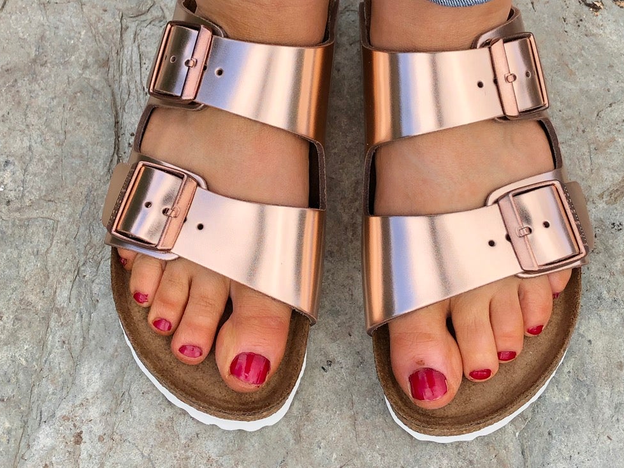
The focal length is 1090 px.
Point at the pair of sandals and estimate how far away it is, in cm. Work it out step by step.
Location: (389, 243)
Edge pixels: (111, 184), (589, 247)
Size in pixels = √((589 - 111)² + (247 - 184)²) = 482 px
Actual size ≈ 24.1 cm
Depth = focal length · actual size / size in pixels = 1090 · 24.1 / 482 = 54.5 cm
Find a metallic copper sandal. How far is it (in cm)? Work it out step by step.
Location: (470, 235)
Edge pixels: (458, 51), (478, 435)
Size in pixels = √((478 - 458)² + (435 - 51)²) = 385 px
Actual size ≈ 19.1 cm
Depth = focal length · actual size / size in pixels = 1090 · 19.1 / 385 = 54.1 cm
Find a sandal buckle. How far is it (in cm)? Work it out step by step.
Location: (542, 227)
Edge pixels: (521, 188), (564, 268)
Size in pixels = √((564 - 521)² + (268 - 188)²) = 91 px
Actual size ≈ 4.5 cm
Depth = focal length · actual size / size in pixels = 1090 · 4.5 / 91 = 53.9 cm
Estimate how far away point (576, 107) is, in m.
0.652
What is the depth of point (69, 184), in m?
0.628
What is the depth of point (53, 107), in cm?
64.8
